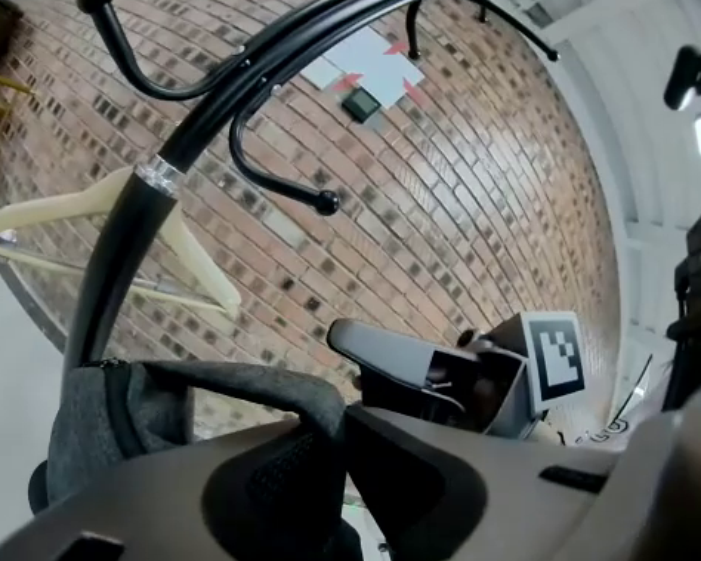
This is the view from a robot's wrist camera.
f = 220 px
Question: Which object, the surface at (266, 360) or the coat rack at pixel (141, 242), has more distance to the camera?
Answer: I'd go with the surface at (266, 360).

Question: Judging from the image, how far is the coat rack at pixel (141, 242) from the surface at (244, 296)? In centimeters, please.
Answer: About 49.7 centimeters apart.

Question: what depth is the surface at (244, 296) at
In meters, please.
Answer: Approximately 0.619 meters.

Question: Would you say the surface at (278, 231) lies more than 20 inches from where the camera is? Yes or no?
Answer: Yes

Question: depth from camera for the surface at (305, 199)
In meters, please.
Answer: That's 0.178 meters.

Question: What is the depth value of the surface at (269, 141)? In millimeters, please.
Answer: I'd estimate 548 millimeters.

